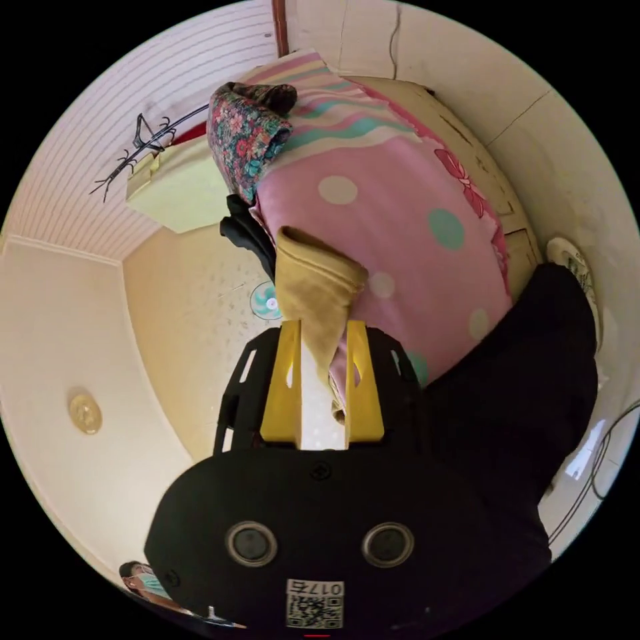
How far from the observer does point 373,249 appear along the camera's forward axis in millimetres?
216

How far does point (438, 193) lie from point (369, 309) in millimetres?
218

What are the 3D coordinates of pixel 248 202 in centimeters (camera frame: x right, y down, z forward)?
(-12.0, -20.9, 26.3)

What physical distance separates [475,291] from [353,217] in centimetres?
20.2

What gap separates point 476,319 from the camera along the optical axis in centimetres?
21.3

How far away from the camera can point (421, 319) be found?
0.216 meters

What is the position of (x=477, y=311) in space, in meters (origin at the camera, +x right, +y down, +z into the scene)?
(0.229, -0.021, 0.212)

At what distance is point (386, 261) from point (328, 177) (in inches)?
5.68

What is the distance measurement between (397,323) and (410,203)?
6.68 inches

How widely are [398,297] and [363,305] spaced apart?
0.046 metres

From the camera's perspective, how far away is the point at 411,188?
20.8cm

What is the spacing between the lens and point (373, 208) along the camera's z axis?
213 mm

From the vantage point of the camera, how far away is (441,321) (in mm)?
216

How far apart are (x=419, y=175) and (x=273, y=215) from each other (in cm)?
23.1

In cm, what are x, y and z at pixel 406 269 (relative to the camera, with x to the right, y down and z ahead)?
(10.9, -7.0, 21.4)

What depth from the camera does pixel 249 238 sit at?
0.930ft

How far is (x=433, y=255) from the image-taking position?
8.39 inches

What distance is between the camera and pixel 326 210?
21.7 centimetres
